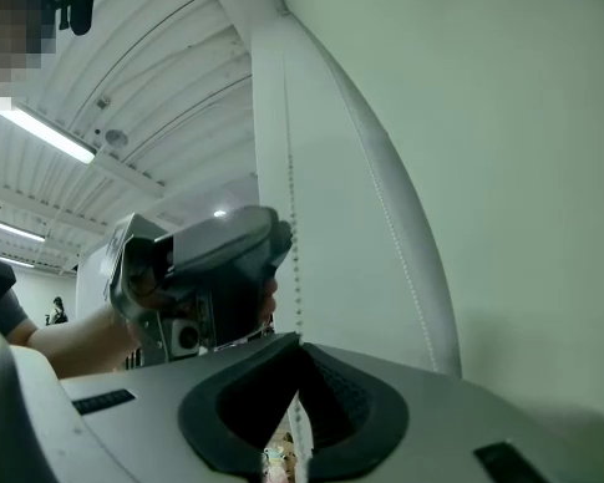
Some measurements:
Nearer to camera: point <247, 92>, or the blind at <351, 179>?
the blind at <351, 179>
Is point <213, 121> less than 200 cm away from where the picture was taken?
yes
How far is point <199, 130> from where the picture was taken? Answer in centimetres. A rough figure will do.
146 cm
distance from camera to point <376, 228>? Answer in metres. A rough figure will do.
0.25 m
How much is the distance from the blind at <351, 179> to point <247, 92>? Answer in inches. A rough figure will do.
61 in
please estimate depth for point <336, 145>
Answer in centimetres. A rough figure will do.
30 cm
